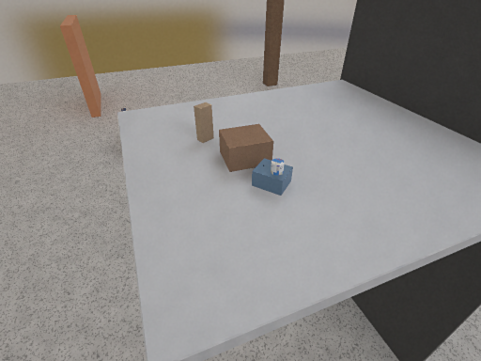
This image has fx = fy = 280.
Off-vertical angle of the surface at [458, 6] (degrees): 0
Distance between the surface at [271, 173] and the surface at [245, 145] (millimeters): 84
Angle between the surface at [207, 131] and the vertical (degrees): 0
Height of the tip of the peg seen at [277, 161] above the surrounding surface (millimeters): 23
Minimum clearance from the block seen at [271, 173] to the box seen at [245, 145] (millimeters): 21
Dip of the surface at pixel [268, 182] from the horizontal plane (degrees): 90
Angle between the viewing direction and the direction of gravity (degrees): 53
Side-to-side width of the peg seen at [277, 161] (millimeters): 24
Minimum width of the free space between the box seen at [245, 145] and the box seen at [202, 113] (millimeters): 61
